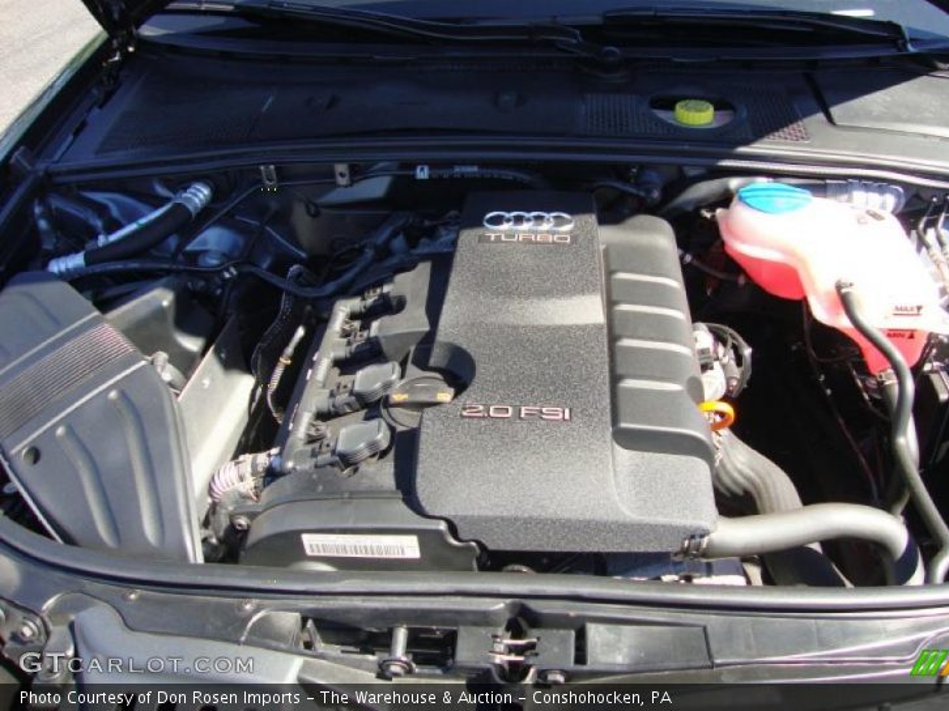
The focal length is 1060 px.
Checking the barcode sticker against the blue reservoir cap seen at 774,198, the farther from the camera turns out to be the blue reservoir cap.
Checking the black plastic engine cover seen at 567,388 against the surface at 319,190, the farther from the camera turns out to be the surface at 319,190.
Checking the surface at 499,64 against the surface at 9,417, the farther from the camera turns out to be the surface at 499,64.
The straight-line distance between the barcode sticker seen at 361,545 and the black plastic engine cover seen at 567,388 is 1.0 ft.
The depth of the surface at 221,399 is 5.0 ft.
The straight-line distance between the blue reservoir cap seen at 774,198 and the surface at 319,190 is 2.2 ft.
